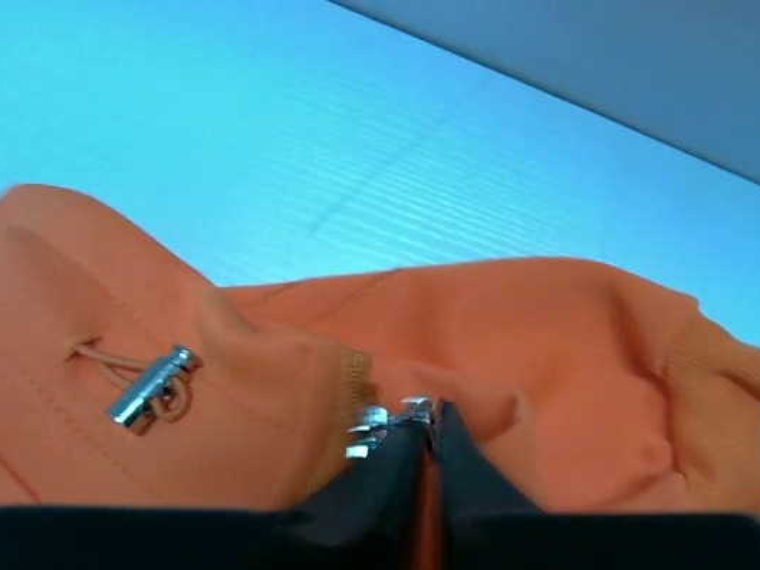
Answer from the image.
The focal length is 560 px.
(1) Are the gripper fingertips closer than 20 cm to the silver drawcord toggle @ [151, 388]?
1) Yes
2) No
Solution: 1) Yes
